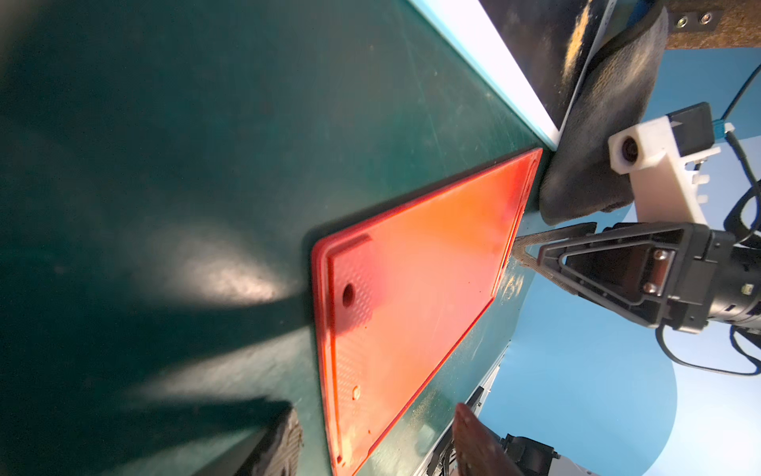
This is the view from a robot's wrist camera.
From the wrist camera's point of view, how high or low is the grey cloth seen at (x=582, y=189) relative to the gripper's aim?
Around 1.0 inches up, I think.

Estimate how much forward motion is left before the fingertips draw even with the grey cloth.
Estimated 7.3 inches.

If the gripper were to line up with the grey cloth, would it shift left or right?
Easy: right.

